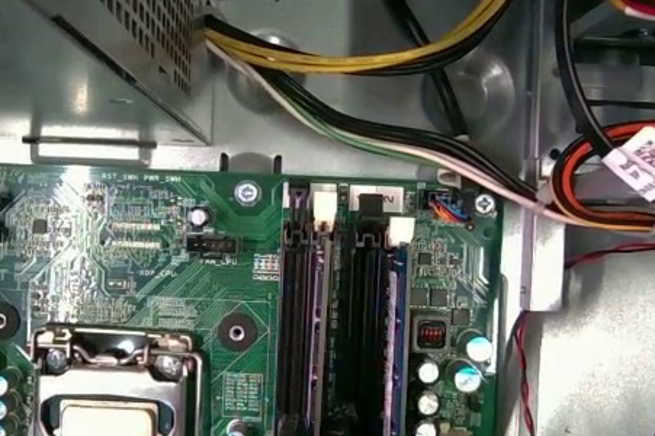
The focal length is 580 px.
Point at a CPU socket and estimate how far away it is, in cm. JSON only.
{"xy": [118, 423], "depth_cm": 17.3}
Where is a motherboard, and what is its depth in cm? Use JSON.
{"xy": [50, 340], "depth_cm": 17.7}
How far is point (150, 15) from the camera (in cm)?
10.7
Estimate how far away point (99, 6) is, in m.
0.08
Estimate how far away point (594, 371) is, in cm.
18.9
